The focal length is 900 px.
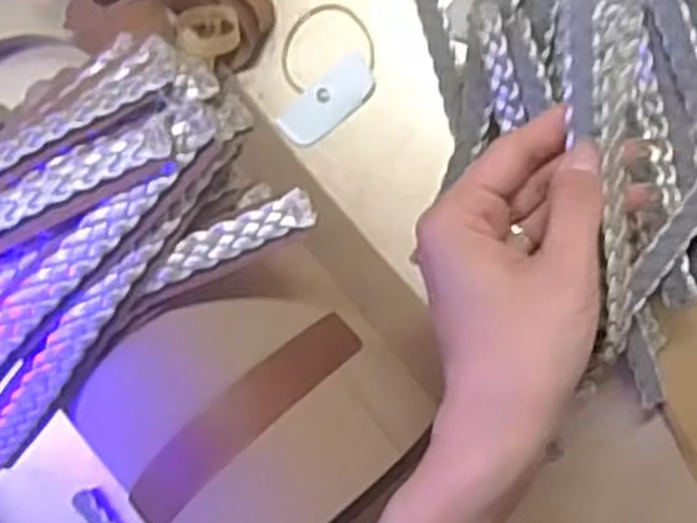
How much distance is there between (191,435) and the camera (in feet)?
1.089

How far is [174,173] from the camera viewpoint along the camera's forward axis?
1.016 ft

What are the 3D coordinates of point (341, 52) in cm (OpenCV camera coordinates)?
(-0.1, -9.9, 43.3)

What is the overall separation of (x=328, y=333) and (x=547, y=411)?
0.107 meters

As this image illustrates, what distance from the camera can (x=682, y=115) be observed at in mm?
360

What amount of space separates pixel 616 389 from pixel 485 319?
0.124 meters

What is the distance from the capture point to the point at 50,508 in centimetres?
44.8

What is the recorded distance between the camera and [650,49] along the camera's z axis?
1.190ft

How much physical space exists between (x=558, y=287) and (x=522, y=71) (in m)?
0.119

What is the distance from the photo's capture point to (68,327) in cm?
31.8

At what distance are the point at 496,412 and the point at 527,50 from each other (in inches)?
6.38

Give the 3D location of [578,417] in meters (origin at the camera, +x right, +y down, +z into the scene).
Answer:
(0.106, 0.071, 0.401)

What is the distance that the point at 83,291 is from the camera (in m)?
0.316

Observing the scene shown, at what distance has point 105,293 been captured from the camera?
318 millimetres

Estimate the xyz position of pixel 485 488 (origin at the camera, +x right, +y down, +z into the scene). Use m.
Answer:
(0.047, 0.077, 0.299)

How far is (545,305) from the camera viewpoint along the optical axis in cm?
29.8
